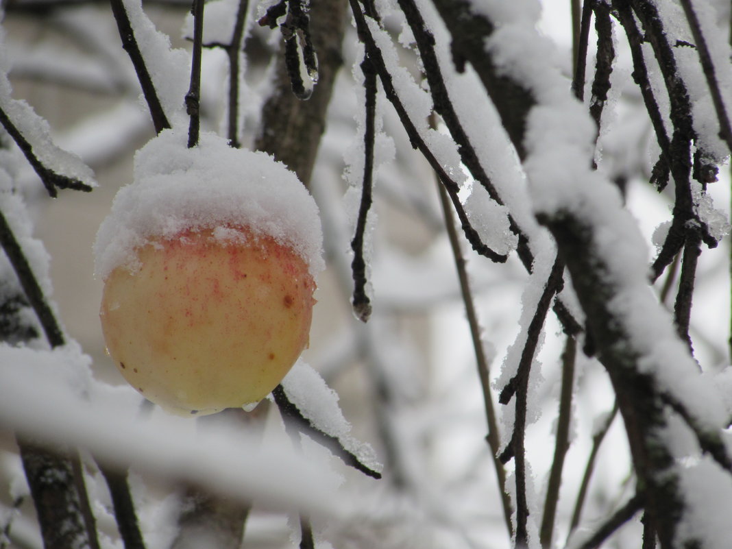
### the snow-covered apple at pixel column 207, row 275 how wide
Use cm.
around 6.9 centimetres

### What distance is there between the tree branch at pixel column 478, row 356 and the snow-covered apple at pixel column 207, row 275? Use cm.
around 12.2 centimetres

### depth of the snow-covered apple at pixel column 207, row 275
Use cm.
around 32.2 centimetres

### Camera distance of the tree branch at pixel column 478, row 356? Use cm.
around 39.5 centimetres

